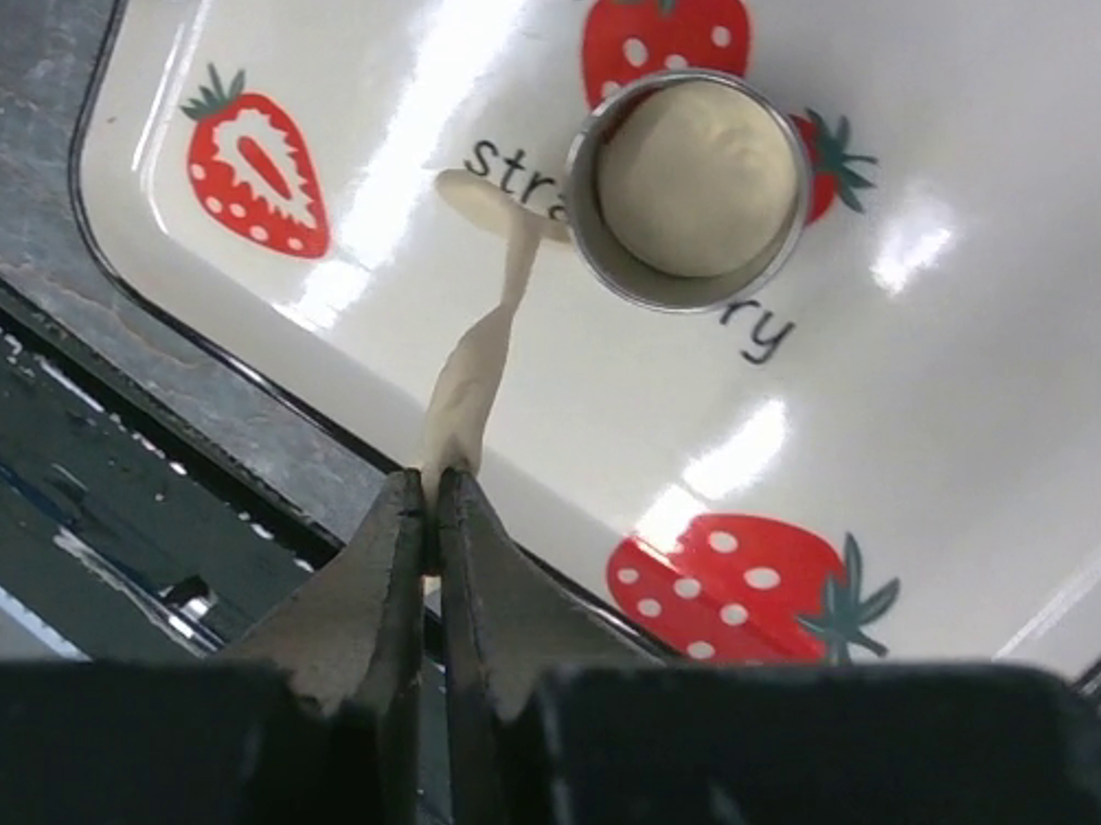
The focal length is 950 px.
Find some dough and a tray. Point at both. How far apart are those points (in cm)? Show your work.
Dough: pixel (696, 167), depth ≈ 26.3 cm
Tray: pixel (922, 459), depth ≈ 26.7 cm
Offset across the image ≈ 10.5 cm
Depth offset = 26.7 - 26.3 = 0.4 cm
Straight-line distance = √(offset across the image² + depth offset²) = √(10.5² + 0.4²) = 10.5 cm
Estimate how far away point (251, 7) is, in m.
0.297
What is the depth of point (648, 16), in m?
0.258
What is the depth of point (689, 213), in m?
0.267
